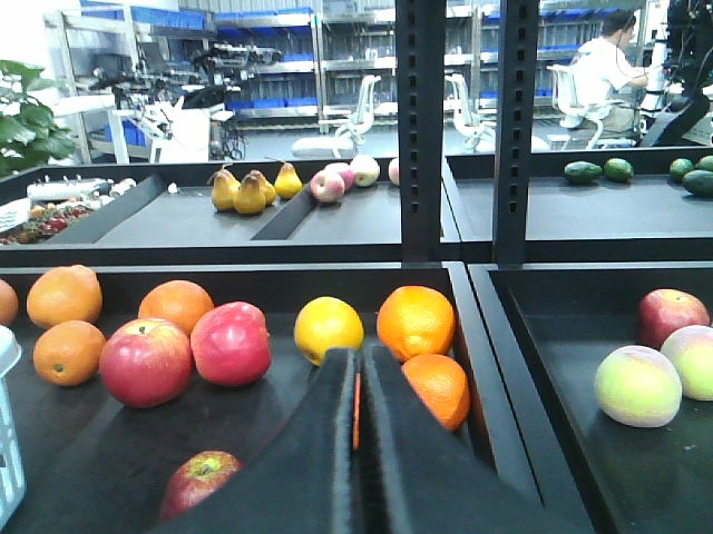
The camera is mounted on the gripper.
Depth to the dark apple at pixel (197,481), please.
about 39.0 cm
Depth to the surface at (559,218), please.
about 115.0 cm
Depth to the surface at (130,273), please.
about 80.8 cm
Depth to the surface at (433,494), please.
about 6.6 cm
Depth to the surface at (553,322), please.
about 74.8 cm
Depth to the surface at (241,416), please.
about 58.2 cm
